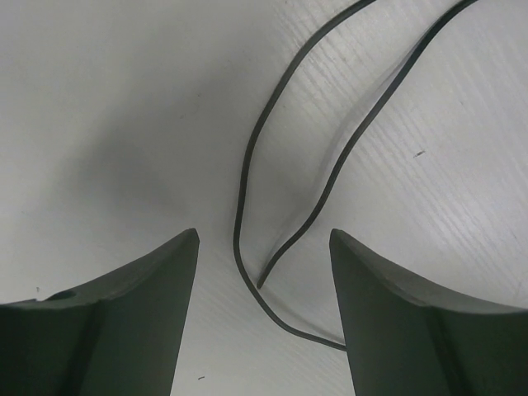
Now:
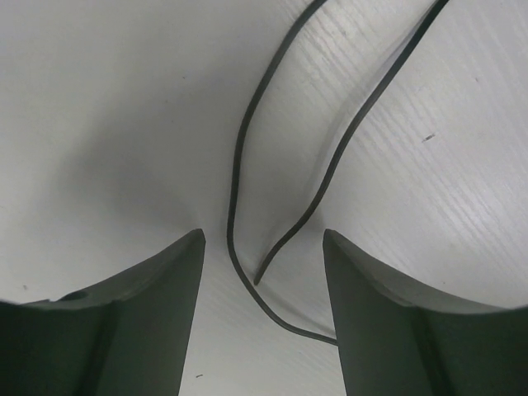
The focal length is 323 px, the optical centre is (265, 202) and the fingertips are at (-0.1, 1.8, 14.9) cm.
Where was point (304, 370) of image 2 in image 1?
[302, 371]
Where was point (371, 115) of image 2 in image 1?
[368, 133]
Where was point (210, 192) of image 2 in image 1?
[218, 197]
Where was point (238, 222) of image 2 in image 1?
[244, 226]
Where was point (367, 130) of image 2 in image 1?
[364, 146]
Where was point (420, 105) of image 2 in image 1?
[411, 124]
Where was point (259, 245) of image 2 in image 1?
[263, 250]
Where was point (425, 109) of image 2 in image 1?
[416, 128]
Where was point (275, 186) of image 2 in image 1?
[280, 193]
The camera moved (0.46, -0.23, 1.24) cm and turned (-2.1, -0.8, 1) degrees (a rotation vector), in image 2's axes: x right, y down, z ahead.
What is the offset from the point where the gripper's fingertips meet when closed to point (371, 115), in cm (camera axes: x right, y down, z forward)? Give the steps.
Match in image 1: (368, 133)
Lens distortion: small
Corrected for the turn = (368, 133) rotated by (2.1, 0.8, -1) degrees = (373, 118)
Shift in y = 118 - 115 = 3 px, too small to triangulate
Depth by eye ~ 13.5 cm
Right of the camera = (x - centre x) * depth / focal length = (371 - 265) * 13.5 / 323 = 4.4 cm
Down from the camera = (y - centre y) * depth / focal length = (115 - 202) * 13.5 / 323 = -3.6 cm
Offset = (right, down, depth) - fingertips = (4.4, -3.6, 13.5) - (-0.1, 1.8, 14.9) = (4.5, -5.4, -1.4) cm
Is that point where the fingertips would close? no
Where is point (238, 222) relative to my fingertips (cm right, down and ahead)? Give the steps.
Match in image 1: (244, 226)
Lens distortion: small, but the shift is too small to rely on once the turn is undone
Depth by eye ~ 15.6 cm
Right of the camera = (x - centre x) * depth / focal length = (238 - 265) * 15.6 / 323 = -1.3 cm
Down from the camera = (y - centre y) * depth / focal length = (222 - 202) * 15.6 / 323 = 1.0 cm
Offset = (right, down, depth) - fingertips = (-1.3, 1.0, 15.6) - (-0.1, 1.8, 14.9) = (-1.2, -0.8, 0.7) cm
Is that point where the fingertips would close? maybe
